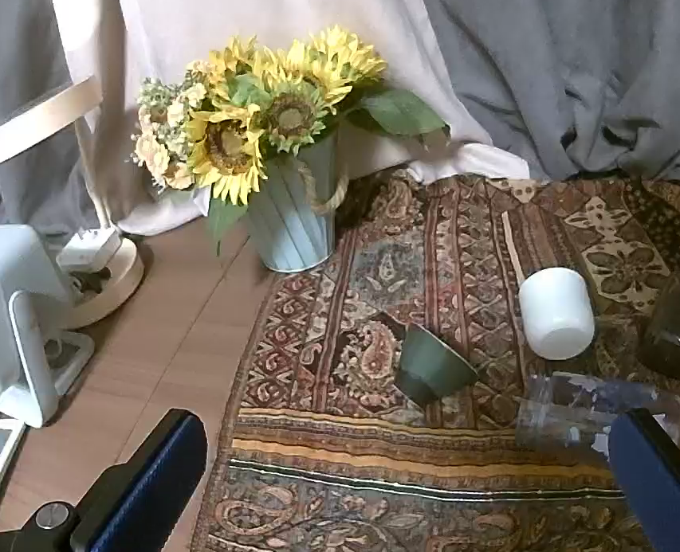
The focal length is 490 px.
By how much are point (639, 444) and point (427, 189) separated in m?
0.621

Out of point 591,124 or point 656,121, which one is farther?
point 591,124

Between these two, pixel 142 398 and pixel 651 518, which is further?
pixel 142 398

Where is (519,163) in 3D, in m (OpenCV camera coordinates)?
(0.246, -0.157, 0.634)

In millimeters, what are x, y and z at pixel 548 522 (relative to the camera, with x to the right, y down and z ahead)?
(146, 181, 300)

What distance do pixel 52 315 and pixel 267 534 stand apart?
33.1 centimetres

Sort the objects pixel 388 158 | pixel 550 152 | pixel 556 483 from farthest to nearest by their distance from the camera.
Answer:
pixel 388 158, pixel 550 152, pixel 556 483

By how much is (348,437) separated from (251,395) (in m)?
0.111

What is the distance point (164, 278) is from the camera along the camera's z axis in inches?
25.61

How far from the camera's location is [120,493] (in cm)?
7.8

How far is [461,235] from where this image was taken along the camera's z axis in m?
0.603

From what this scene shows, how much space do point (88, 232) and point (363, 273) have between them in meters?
0.422

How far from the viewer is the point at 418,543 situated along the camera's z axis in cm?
31.1

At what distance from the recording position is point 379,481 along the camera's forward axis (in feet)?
1.181

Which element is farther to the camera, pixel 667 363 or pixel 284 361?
pixel 284 361

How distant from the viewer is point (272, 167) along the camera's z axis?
493 millimetres

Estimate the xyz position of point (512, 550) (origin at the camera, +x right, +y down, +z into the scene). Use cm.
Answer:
(11.5, 19.5, 29.0)

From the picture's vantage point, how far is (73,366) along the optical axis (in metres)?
0.518

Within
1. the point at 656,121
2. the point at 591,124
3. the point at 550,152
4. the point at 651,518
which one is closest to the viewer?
the point at 651,518

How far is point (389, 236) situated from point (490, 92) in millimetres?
240

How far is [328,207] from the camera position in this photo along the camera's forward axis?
1.810ft

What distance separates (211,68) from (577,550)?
516 millimetres

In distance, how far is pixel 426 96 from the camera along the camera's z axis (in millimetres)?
573
